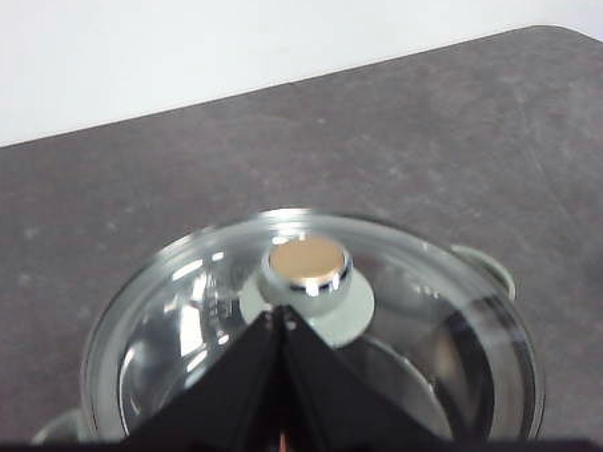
Which is farther out, the spot at (x=4, y=359) or the knob at pixel (x=305, y=270)?
spot at (x=4, y=359)
What distance is the lid at pixel (x=346, y=313) from the camera at, in cm? Just the number.
30.6
Q: distance between the knob at pixel (x=305, y=270) and the spot at (x=266, y=152), in cm? Just the number.
46.2
